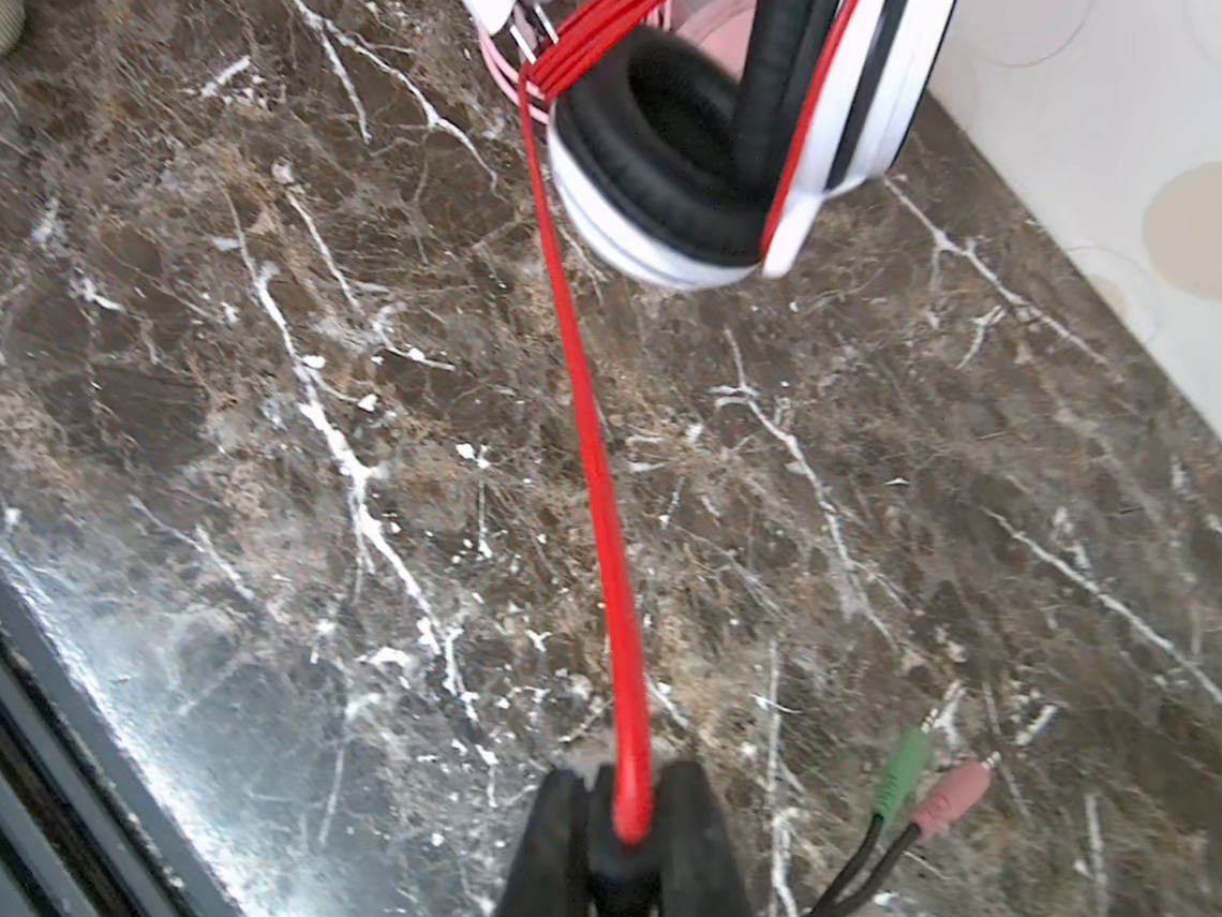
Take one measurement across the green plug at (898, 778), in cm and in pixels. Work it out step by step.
Physical span ≈ 5.6 cm
Opposite edges: (879, 816), (924, 731)
Span in the image = √((924 - 879)² + (816 - 731)²) = 96 px
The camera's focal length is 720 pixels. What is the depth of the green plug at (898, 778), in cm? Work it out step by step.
Depth = focal length × physical span / span in the image = 720 × 5.6 / 96 = 42.0 cm
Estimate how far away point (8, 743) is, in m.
0.350
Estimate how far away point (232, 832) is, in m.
0.358
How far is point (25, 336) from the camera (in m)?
0.394
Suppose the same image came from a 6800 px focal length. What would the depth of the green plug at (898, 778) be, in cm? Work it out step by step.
Depth = focal length × physical span / span in the image = 6800 × 5.6 / 96 = 396.7 cm
